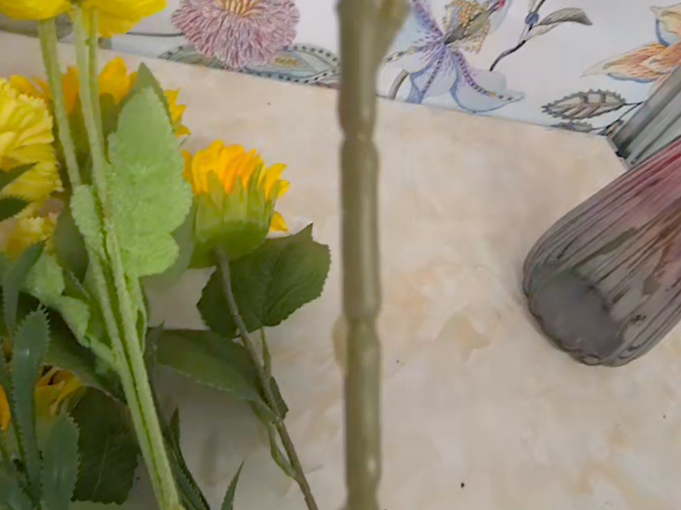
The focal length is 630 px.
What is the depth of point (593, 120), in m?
0.682
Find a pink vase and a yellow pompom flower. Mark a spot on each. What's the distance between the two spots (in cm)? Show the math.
Pink vase: at (629, 261), depth ~ 38.9 cm
Yellow pompom flower: at (236, 187), depth ~ 31.1 cm
Difference across the image ~ 23.0 cm
Depth difference = 38.9 - 31.1 = 7.8 cm
Straight-line distance = sqrt(difference across the image**2 + depth difference**2) = sqrt(23.0**2 + 7.8**2) = 24.3 cm
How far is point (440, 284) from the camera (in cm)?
42.6
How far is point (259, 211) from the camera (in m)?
0.327
